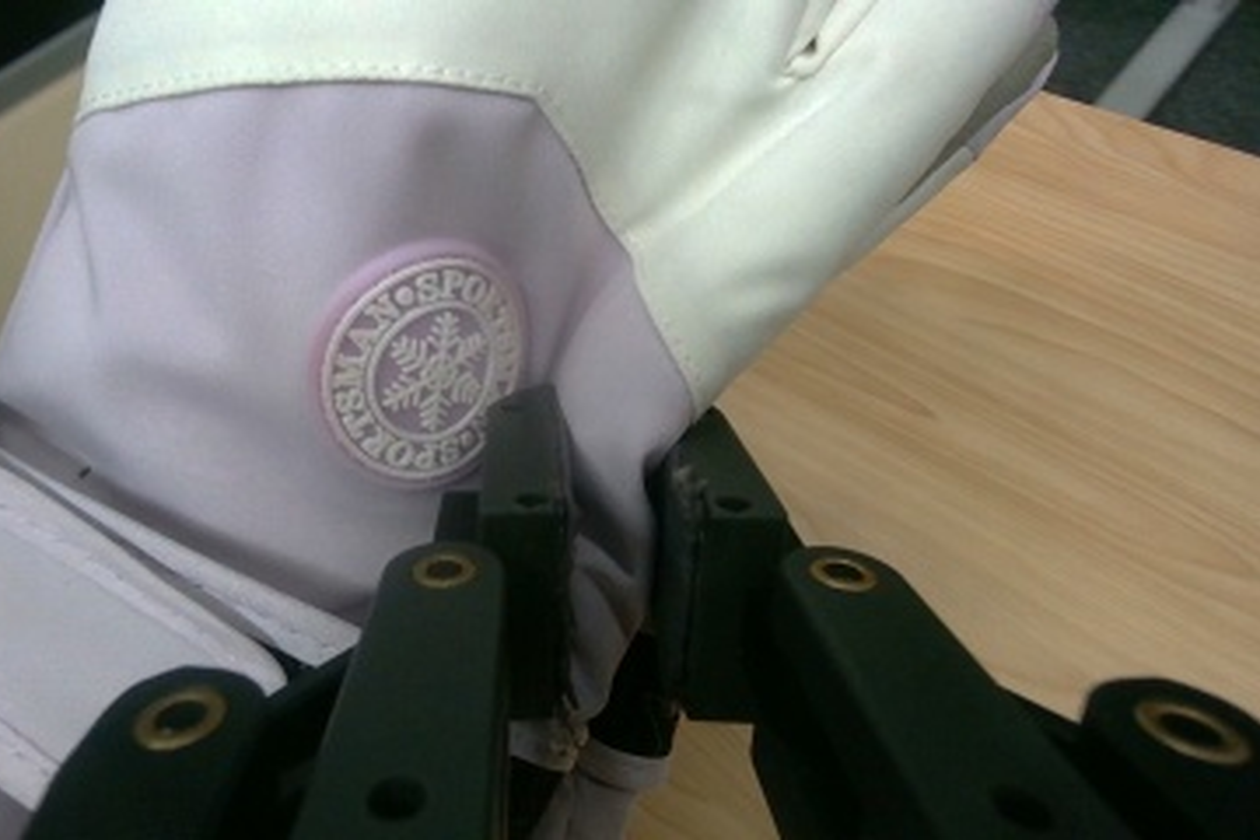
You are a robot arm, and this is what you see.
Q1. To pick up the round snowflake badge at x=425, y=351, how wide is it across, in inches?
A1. Around 0.8 in across.

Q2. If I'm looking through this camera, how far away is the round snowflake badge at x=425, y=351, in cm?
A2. Somewhere near 8.6 cm.

